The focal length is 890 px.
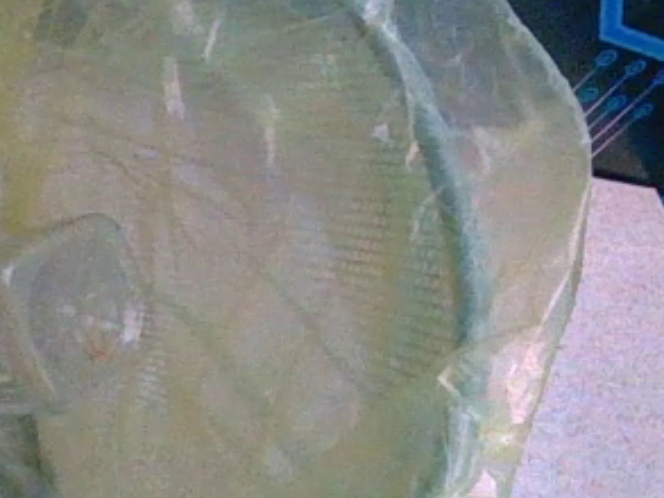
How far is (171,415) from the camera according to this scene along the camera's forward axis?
11.32 inches

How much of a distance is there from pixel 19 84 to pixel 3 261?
0.06 meters

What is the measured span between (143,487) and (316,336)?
4.26 inches

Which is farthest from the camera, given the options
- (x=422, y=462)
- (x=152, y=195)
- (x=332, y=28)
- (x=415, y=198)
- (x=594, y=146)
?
(x=594, y=146)

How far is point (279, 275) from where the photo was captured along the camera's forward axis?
25.0 cm

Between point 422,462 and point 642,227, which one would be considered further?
point 642,227

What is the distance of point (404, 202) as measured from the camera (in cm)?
21.3

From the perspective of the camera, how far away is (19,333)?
0.915ft

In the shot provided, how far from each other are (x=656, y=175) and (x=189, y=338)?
27.55 inches

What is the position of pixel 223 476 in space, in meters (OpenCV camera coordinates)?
(-0.031, 0.064, 0.251)

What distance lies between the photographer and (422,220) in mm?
207

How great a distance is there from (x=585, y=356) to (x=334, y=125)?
49.5 centimetres

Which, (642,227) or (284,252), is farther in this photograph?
(642,227)

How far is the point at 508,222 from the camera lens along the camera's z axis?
0.20 metres

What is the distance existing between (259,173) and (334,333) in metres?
0.06

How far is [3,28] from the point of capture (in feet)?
0.93

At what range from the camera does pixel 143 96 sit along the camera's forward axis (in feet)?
0.92

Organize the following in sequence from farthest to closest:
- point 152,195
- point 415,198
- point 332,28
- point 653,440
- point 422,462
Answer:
point 653,440
point 152,195
point 332,28
point 415,198
point 422,462

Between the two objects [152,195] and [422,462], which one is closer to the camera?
[422,462]

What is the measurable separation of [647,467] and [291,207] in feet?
1.61

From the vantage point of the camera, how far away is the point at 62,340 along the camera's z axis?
0.29 meters

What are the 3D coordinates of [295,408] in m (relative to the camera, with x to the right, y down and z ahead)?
(-0.009, 0.041, 0.228)

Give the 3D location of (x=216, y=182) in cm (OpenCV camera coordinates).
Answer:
(-3.5, -2.0, 27.1)
